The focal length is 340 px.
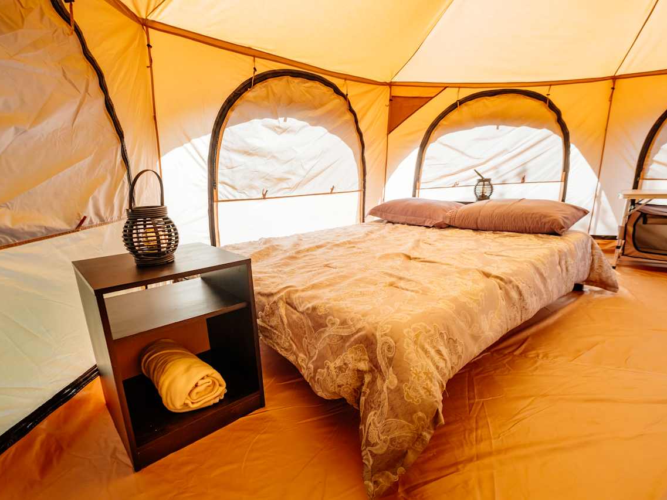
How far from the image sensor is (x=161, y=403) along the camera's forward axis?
1.25 m

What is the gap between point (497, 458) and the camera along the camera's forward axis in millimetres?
1092

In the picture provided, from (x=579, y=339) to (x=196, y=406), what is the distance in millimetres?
1886

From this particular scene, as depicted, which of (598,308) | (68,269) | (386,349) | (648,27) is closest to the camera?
(386,349)

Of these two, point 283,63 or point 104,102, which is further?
point 283,63

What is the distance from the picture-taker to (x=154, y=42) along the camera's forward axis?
1.94 metres

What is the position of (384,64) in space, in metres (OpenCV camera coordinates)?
(0.46, -1.68, 3.05)

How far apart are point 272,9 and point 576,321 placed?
259cm

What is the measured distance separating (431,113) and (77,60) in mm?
3025

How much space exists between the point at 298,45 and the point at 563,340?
8.33ft

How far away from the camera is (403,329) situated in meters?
0.99

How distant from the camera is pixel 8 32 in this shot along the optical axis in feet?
3.73

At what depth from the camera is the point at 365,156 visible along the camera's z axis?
11.3ft

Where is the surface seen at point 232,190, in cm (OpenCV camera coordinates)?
(-74, -43, 248)

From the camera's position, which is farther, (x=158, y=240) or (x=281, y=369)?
(x=281, y=369)

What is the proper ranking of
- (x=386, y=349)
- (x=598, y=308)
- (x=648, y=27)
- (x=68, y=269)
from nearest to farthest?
(x=386, y=349) → (x=68, y=269) → (x=598, y=308) → (x=648, y=27)

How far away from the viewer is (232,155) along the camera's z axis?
242cm

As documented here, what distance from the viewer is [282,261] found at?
1766mm

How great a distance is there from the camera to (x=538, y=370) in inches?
61.1

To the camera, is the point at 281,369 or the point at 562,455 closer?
the point at 562,455

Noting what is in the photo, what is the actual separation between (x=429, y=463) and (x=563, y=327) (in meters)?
1.34

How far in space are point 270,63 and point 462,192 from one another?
230 cm

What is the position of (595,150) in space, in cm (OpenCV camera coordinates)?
(255, -96, 329)
